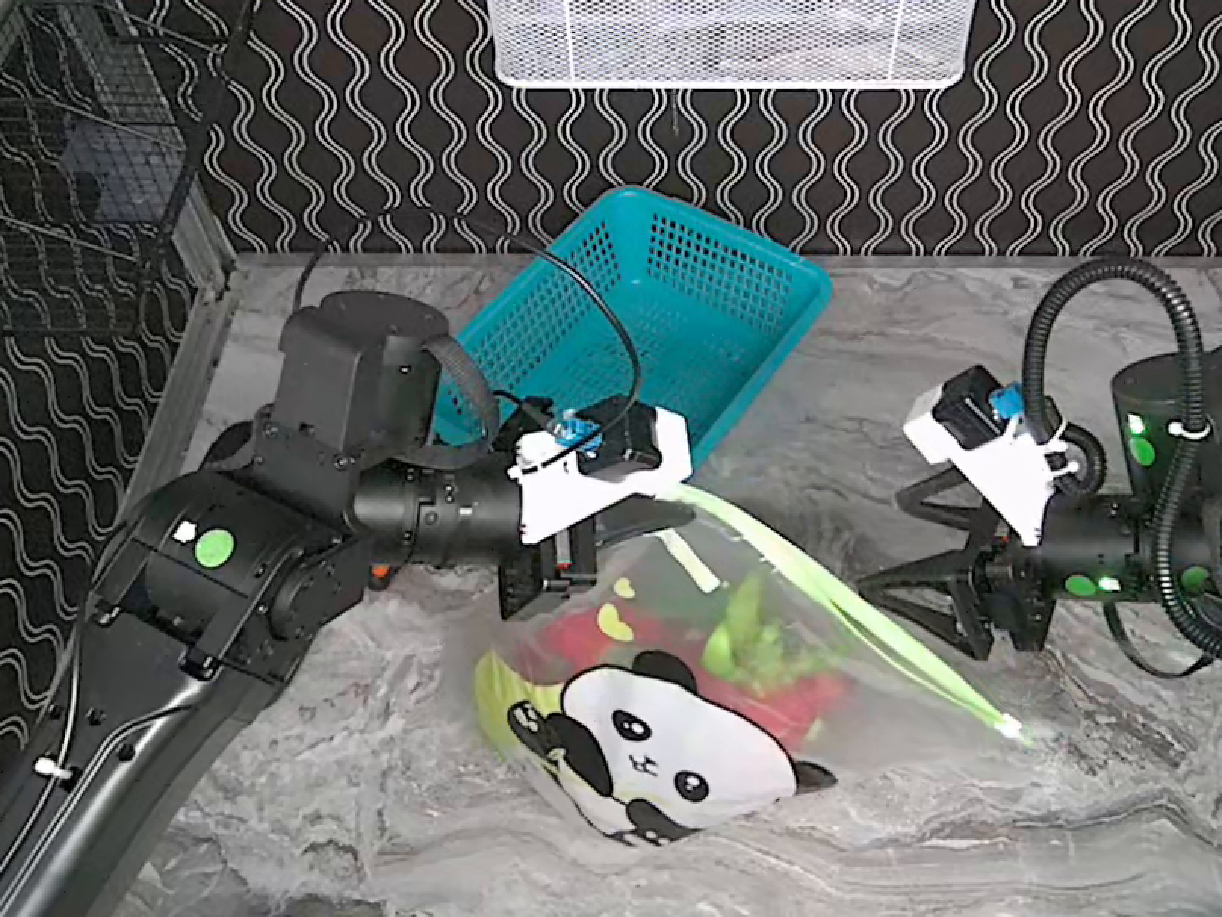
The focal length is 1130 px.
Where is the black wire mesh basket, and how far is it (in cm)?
(38, 162), 95.4 cm
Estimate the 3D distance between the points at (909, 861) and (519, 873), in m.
0.29
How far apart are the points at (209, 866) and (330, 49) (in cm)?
71.7
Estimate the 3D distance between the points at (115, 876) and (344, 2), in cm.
82.5
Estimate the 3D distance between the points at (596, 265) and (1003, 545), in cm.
65.6
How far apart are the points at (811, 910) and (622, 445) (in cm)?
50.6
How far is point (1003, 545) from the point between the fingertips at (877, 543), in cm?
10.1
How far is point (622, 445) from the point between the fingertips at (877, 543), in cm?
24.9
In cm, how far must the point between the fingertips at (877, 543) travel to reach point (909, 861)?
31.6
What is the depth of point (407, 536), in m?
0.52
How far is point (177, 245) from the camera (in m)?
1.22
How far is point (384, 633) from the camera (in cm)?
96.4
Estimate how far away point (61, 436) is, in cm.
98.3
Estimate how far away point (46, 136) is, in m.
0.97
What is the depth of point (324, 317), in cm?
47.7
